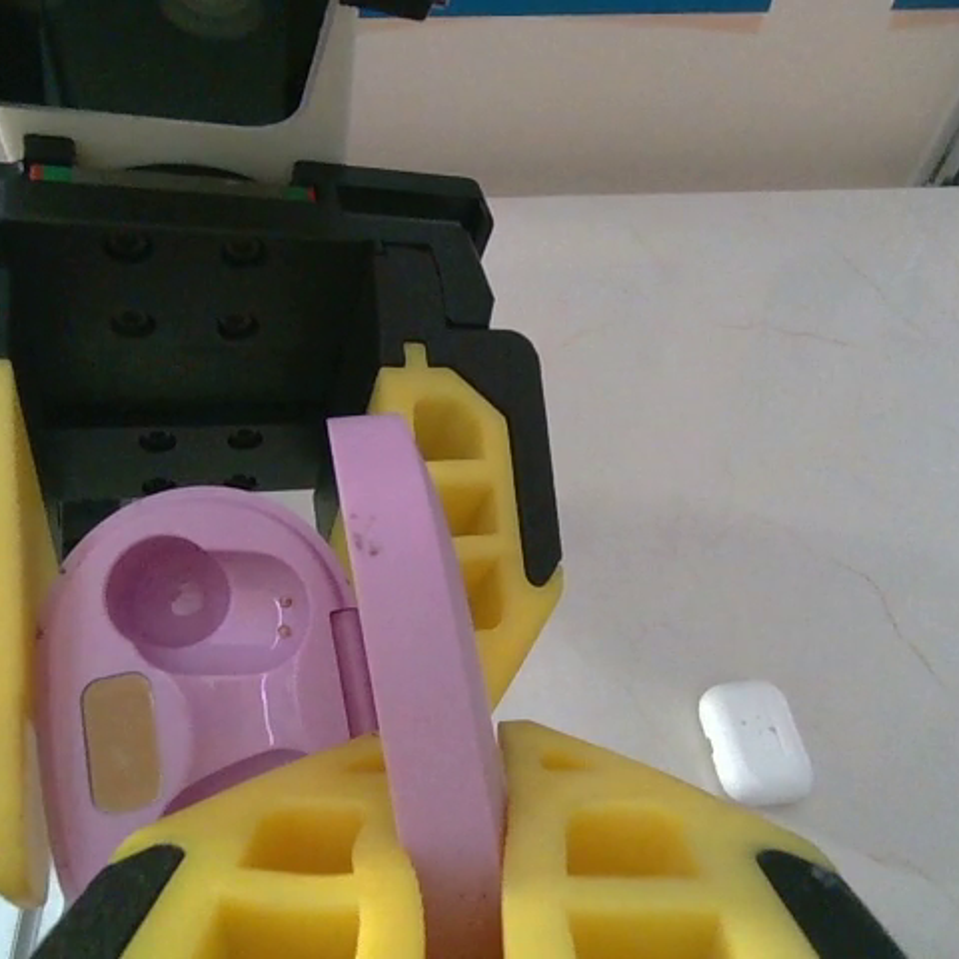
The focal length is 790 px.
Which vertical line of a 3x3 composition grid lies farther from the charging case @ (x=202, y=682): right or left?
Answer: Right.
If this photo were flipped left-to-right, on which side would the small case @ (x=754, y=742) appear, right or left?
Answer: Left.
